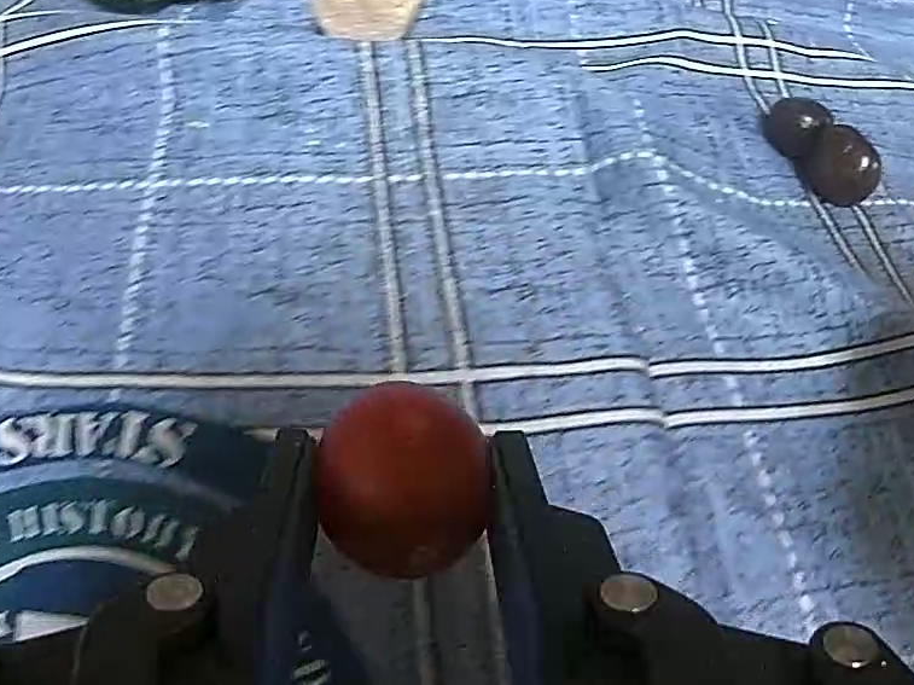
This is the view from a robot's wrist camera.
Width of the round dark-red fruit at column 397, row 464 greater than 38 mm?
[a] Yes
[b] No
b
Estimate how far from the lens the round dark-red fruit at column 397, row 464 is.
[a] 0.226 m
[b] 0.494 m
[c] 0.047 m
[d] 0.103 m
d
